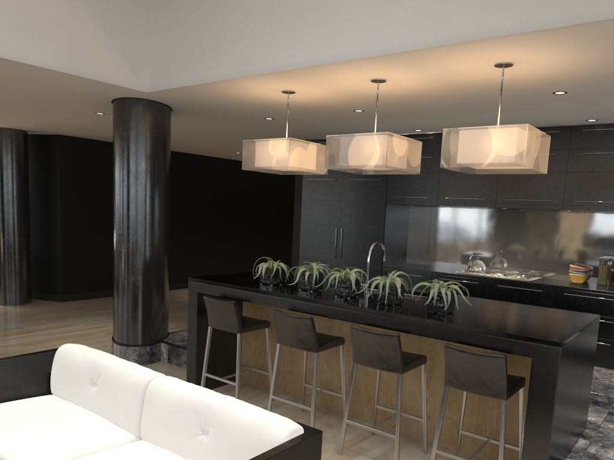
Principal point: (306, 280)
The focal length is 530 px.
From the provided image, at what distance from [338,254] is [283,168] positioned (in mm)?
3235

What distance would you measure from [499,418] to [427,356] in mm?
663

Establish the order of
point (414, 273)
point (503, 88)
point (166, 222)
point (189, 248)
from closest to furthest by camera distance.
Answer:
point (503, 88) < point (166, 222) < point (414, 273) < point (189, 248)

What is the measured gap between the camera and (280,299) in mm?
4109

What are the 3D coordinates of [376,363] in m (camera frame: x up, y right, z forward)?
(-0.55, 0.46, 3.55)

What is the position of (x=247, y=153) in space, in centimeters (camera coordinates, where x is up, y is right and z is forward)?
(111, -51, 461)

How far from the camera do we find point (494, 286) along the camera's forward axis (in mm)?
6177

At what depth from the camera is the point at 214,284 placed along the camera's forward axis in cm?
456

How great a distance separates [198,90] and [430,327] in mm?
3007

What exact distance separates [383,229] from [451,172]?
45.0 inches

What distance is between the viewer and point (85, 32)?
174 inches

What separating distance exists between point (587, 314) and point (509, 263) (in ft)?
9.84

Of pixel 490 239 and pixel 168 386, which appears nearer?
pixel 168 386

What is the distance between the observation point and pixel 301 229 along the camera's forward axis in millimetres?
7861

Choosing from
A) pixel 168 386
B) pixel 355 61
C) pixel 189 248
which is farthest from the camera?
pixel 189 248

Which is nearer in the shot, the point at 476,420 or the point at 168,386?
the point at 168,386

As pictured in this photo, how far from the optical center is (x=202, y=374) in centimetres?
463

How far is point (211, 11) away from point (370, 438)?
3667mm

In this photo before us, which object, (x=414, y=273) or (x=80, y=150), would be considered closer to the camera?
(x=414, y=273)

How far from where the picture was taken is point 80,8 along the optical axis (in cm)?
437

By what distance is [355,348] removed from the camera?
3.64 m

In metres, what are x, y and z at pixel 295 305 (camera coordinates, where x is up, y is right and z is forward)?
(-0.19, -0.09, 4.02)

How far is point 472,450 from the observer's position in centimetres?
385
